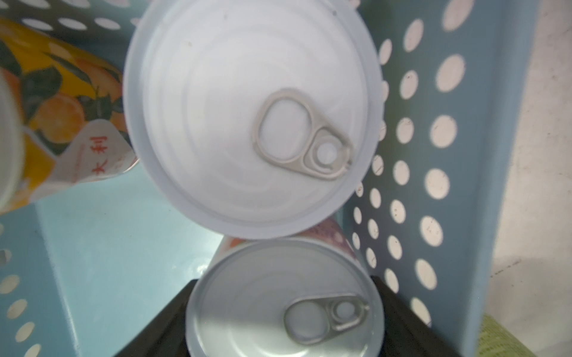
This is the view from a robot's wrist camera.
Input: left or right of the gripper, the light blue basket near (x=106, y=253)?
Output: left
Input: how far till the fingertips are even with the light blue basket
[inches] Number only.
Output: 1.3
